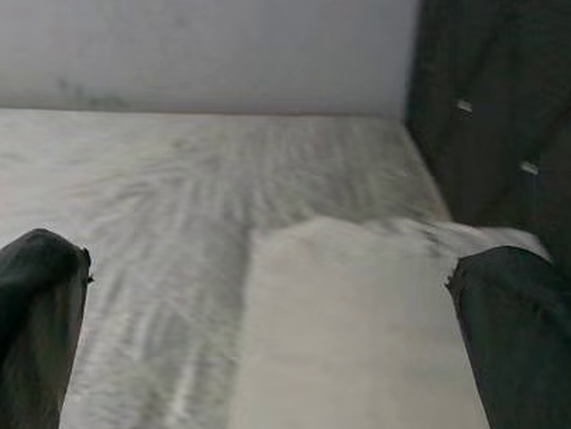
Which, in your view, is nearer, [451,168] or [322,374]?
[322,374]

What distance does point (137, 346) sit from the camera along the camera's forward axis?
2.050ft

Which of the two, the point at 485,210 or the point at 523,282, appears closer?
the point at 523,282

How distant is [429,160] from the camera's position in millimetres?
1048

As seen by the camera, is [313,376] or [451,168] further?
[451,168]

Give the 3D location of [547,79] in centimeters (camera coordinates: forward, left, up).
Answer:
(62.3, -26.7, 13.7)

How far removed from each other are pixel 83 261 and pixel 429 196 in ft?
2.97

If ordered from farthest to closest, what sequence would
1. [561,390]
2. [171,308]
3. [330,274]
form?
[171,308] → [330,274] → [561,390]

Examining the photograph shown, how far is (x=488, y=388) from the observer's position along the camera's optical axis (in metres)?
0.10

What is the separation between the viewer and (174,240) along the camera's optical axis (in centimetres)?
82.1

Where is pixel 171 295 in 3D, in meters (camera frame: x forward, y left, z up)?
(0.709, 0.144, -0.103)

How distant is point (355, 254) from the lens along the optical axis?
0.57 meters

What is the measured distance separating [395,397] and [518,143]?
414 millimetres

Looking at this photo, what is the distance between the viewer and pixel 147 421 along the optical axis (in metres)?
0.53

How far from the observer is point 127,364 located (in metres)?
0.60

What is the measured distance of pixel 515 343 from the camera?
0.09 metres

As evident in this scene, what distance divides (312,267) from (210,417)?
6.98 inches

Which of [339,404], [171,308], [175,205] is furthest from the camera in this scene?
[175,205]

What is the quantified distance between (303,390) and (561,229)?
32.3 cm

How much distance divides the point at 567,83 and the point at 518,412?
57.0cm

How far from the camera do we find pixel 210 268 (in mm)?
766

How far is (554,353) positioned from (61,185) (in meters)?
0.98

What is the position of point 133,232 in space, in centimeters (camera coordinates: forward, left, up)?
(83.5, 22.7, -2.6)
